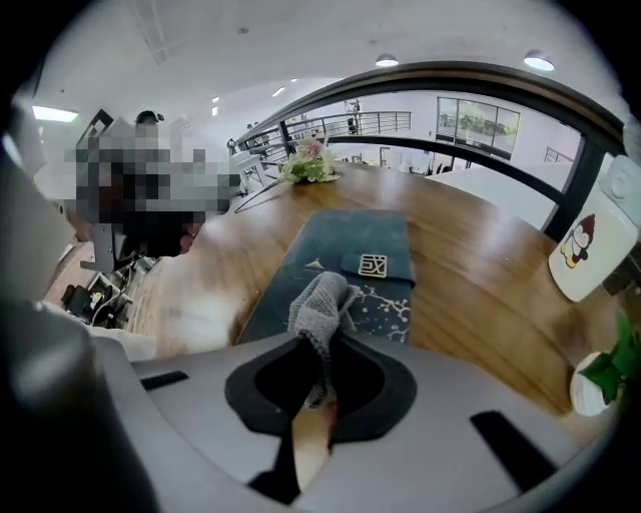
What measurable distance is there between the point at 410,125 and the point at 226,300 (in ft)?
22.690

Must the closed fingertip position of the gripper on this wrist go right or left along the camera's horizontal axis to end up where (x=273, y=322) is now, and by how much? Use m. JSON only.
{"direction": "left", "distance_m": 0.038}

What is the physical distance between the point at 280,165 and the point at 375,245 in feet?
1.174

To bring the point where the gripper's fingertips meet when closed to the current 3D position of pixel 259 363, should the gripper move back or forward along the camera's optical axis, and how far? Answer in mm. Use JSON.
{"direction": "back", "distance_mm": 47}

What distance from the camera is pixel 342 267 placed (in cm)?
15.0

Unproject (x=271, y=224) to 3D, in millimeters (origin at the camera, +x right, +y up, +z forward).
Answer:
(-95, 56, 271)

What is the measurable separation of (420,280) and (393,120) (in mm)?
6433

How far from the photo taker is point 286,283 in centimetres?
15.5

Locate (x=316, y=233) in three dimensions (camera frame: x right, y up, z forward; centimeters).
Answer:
(-0.8, 2.8, 19.9)

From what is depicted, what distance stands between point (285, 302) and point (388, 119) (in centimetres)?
636.7

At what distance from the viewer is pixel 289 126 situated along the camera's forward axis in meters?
3.031

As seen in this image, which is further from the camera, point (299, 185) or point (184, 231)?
point (299, 185)

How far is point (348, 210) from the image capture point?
21.7 cm

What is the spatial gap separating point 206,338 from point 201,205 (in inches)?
5.84

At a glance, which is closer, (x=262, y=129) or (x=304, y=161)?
(x=304, y=161)

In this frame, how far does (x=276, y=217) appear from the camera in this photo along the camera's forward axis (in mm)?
286

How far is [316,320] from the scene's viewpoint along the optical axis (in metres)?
0.094

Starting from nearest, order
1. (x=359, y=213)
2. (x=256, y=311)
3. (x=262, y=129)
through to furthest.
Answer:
(x=256, y=311) → (x=359, y=213) → (x=262, y=129)

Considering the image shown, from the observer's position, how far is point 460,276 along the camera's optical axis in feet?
0.418

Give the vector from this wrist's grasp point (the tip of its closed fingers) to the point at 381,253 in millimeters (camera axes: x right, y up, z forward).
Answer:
(67, 54, 45)

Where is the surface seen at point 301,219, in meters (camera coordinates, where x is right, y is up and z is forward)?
(-0.037, 0.062, 0.259)

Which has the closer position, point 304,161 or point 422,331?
point 422,331

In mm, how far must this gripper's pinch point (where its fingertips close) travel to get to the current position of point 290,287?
55

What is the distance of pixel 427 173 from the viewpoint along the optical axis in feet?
14.291

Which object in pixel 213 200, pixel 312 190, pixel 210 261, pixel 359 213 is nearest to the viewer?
pixel 213 200

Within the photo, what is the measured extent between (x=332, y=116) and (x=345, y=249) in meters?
5.041

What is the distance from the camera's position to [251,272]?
19.8 centimetres
